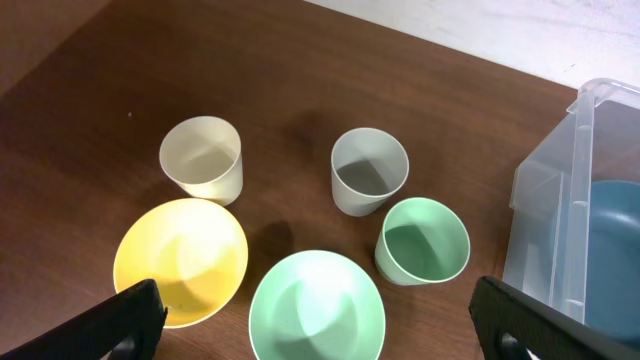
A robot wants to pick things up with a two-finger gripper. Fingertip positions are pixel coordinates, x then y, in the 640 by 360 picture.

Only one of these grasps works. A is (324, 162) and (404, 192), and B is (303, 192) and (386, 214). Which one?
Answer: A

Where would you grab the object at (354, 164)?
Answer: [[324, 161], [405, 190]]

